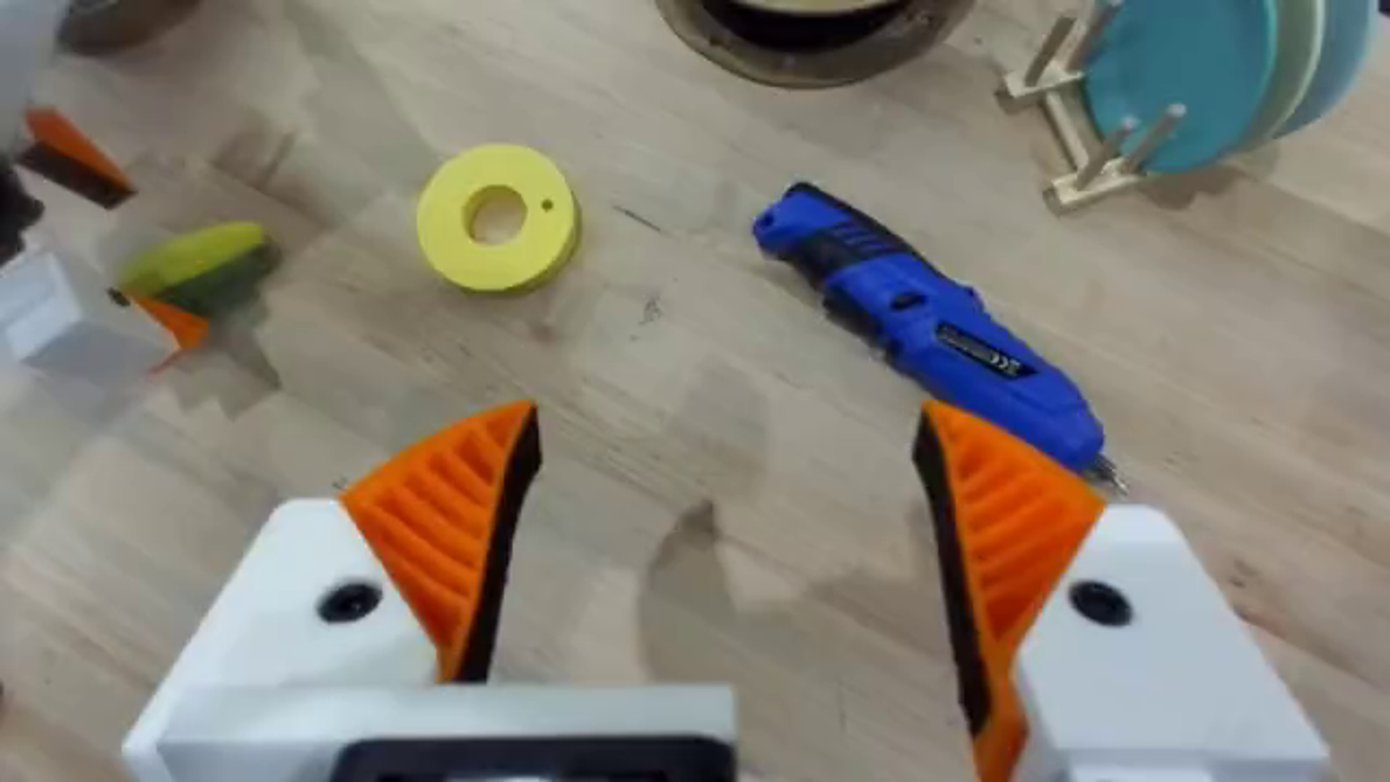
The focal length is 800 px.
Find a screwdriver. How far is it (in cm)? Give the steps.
Pixel: (930, 337)
Opposite edges: (765, 208), (1102, 450)
Span in pixels = √((1102 - 765)² + (450 - 208)²) = 415 px
Physical span ≈ 20.4 cm
Depth = focal length × physical span / span in pixels = 800 × 20.4 / 415 = 39.3 cm
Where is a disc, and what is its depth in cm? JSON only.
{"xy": [498, 213], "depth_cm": 45.7}
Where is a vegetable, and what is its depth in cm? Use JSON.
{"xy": [200, 259], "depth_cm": 43.2}
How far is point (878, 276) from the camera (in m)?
0.399
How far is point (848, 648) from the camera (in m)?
0.395
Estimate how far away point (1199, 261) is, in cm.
43.3
